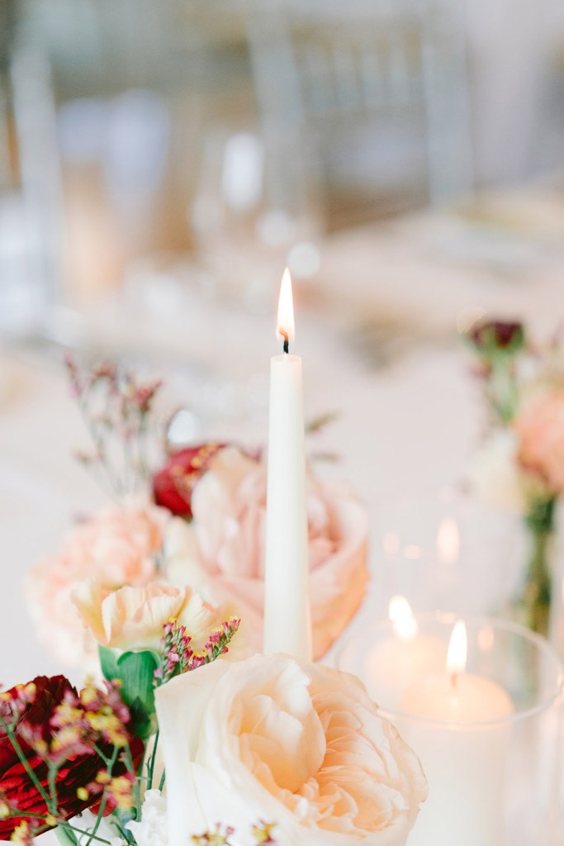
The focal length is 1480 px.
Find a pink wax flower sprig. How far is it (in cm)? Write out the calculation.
Position in the image: (115, 423)
Endpoints: (101, 363), (130, 492)
Span in pixels = √((130 - 101)² + (492 - 363)²) = 132 px
True span ≈ 6.9 cm
Depth = focal length × true span / span in pixels = 1480 × 6.9 / 132 = 77.4 cm
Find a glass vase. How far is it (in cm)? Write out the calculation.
Position in the image: (537, 568)
Endpoints: (532, 629), (543, 499)
Span in pixels = √((543 - 532)² + (629 - 499)²) = 130 px
True span ≈ 7.5 cm
Depth = focal length × true span / span in pixels = 1480 × 7.5 / 130 = 85.4 cm
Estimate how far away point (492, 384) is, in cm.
89.6
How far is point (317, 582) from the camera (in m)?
0.637
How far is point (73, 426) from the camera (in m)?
1.155
